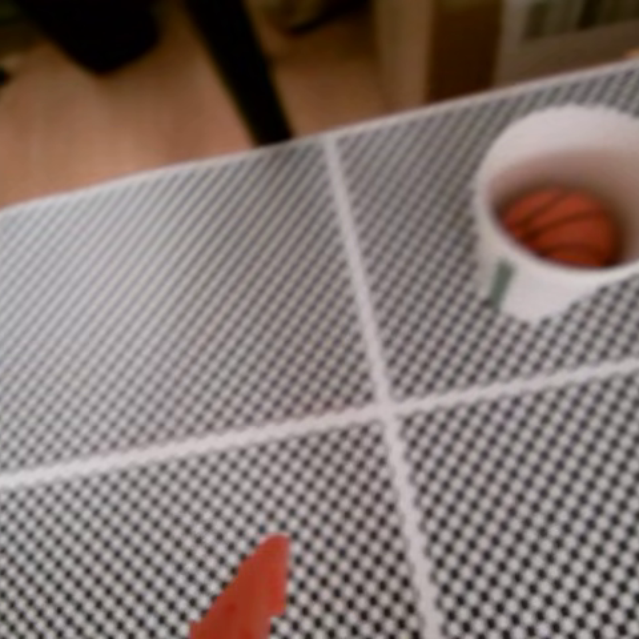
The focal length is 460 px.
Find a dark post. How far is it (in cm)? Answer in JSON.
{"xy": [237, 65], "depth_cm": 29.1}
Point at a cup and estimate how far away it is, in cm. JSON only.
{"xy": [543, 285], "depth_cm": 23.7}
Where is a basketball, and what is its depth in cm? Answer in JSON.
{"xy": [563, 226], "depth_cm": 26.3}
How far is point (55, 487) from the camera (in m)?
0.30
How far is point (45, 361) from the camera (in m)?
0.32
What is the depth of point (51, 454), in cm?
30.4
